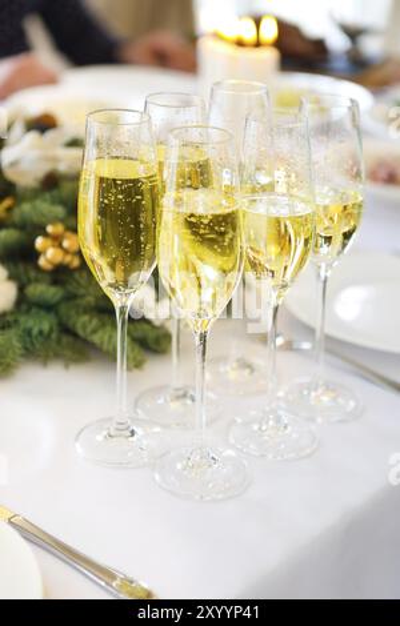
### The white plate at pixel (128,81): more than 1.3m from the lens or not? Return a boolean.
true

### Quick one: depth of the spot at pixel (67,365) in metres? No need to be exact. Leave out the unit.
1.07

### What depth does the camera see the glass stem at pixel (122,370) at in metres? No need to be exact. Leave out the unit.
0.98

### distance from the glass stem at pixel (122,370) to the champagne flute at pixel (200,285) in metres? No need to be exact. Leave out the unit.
0.11

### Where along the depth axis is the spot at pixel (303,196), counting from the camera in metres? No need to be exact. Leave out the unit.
0.94

